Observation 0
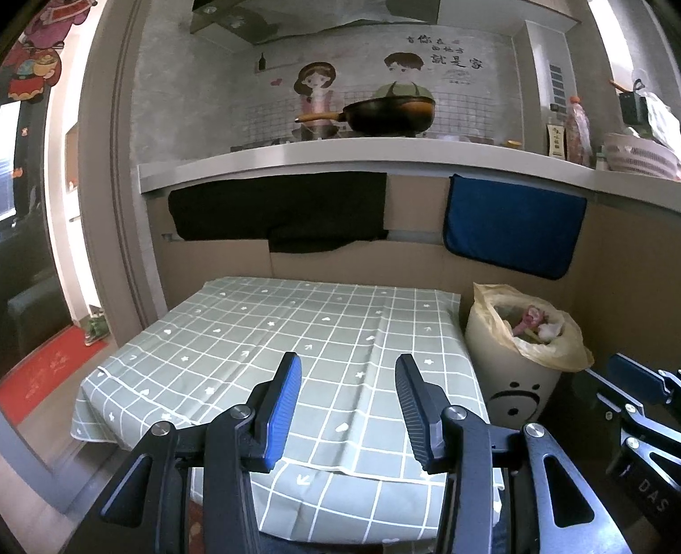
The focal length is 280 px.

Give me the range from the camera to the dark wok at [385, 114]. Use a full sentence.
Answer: From the lens, the dark wok at [385, 114] is about 70.4 cm away.
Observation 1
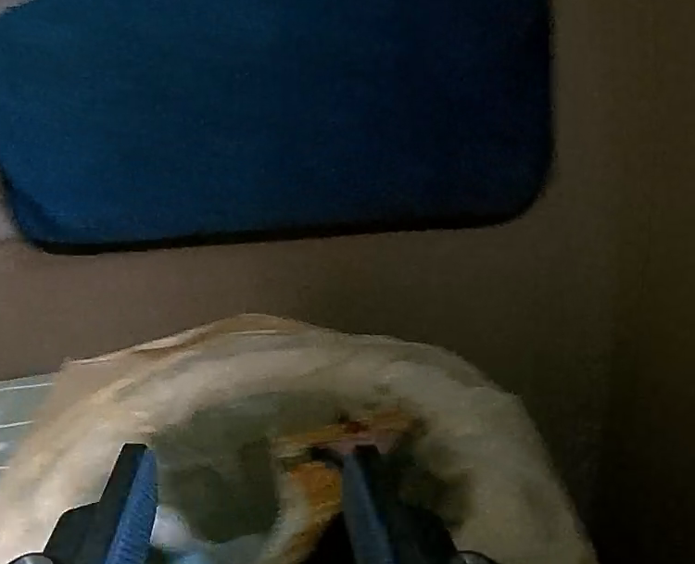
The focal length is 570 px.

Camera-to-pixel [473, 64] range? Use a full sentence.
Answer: From where the picture was taken, pixel [473, 64] is about 32.3 cm away.
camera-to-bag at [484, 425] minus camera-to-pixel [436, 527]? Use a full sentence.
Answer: Seen from the camera, the bag at [484, 425] lies further off than pixel [436, 527] by about 14.7 cm.
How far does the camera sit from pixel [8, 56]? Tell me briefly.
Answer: Pixel [8, 56] sits 30.1 cm from the camera.
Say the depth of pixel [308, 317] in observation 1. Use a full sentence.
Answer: From where the picture was taken, pixel [308, 317] in observation 1 is about 39.9 cm away.
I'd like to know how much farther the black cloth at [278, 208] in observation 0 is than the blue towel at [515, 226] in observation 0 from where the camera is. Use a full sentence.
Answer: Relative to the camera, the black cloth at [278, 208] in observation 0 is deeper than the blue towel at [515, 226] in observation 0 by 12.0 cm.
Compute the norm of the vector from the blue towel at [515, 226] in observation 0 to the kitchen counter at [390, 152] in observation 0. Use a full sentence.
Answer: A string stretched from the blue towel at [515, 226] in observation 0 to the kitchen counter at [390, 152] in observation 0 would measure 33.4 cm.
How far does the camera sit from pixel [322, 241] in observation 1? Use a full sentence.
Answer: The camera sees pixel [322, 241] in observation 1 at a depth of 37.6 cm.
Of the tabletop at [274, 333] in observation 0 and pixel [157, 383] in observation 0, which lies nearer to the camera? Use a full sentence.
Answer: In the comparison between the tabletop at [274, 333] in observation 0 and pixel [157, 383] in observation 0, the closer to the camera is pixel [157, 383] in observation 0.
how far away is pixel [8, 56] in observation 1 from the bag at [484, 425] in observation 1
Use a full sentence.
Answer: The estimated distance from pixel [8, 56] in observation 1 to the bag at [484, 425] in observation 1 is 35.0 cm.
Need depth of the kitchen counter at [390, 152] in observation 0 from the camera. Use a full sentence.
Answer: The distance from the camera to the kitchen counter at [390, 152] in observation 0 is 54.5 cm.
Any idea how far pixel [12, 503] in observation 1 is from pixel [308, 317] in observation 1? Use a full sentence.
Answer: The actual distance between pixel [12, 503] in observation 1 and pixel [308, 317] in observation 1 is close to 23.9 cm.
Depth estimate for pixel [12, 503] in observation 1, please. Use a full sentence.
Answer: The photo places pixel [12, 503] in observation 1 at a depth of 20.0 cm.
